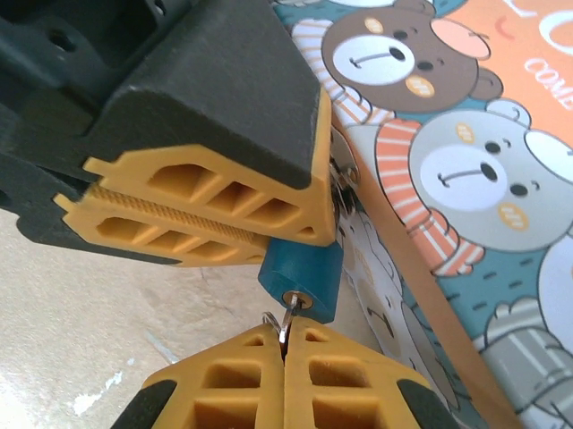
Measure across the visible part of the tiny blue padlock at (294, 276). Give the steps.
Real span ≈ 2.3 cm
Opposite edges: (259, 272), (339, 283)
Span in the image = √((339 − 259)² + (283 − 272)²) = 81 px
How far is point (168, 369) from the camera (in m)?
0.069
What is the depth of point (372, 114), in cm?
9.2
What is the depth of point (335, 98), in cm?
9.4
